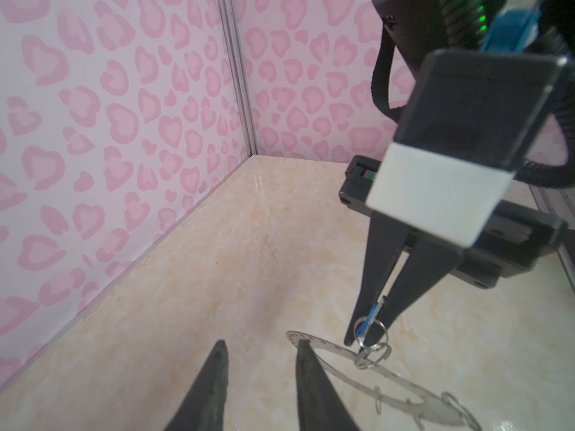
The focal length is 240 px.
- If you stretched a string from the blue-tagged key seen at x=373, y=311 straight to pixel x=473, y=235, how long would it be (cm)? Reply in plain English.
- ~8.9 cm
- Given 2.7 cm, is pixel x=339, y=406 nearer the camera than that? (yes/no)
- no
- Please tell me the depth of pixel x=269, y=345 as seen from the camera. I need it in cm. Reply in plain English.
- 35.4 cm, roughly.
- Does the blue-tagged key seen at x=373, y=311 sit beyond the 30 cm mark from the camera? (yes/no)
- no
